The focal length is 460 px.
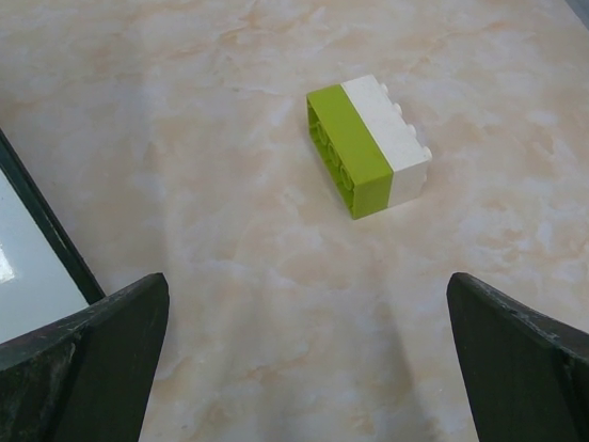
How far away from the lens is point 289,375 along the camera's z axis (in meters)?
0.20

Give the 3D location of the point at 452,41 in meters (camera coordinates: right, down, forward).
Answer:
(0.106, -0.120, 0.301)

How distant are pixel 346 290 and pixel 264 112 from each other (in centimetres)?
12.4

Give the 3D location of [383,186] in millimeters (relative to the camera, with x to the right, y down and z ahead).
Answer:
(43, -16, 217)

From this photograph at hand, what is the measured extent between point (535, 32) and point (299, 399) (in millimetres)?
280

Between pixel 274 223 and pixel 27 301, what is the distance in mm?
114

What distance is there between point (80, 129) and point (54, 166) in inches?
1.11

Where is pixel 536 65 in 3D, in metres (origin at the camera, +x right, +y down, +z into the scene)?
(0.155, -0.099, 0.284)

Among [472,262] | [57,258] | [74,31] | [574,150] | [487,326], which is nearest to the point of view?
[487,326]

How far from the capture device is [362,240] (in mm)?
229

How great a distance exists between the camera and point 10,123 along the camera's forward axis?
0.29m

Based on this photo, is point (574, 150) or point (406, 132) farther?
point (574, 150)

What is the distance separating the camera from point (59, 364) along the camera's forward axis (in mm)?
85

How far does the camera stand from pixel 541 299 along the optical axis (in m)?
0.21

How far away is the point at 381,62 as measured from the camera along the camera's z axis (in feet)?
0.97

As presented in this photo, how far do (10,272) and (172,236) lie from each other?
3.38 inches

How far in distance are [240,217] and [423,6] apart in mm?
207

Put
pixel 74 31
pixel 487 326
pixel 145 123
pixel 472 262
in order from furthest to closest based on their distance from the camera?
pixel 74 31, pixel 145 123, pixel 472 262, pixel 487 326

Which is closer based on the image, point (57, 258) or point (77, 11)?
point (57, 258)

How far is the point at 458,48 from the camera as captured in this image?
0.30m

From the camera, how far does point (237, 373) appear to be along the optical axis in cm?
20.2

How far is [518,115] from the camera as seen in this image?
26.4 cm

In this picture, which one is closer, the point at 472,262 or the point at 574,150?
the point at 472,262
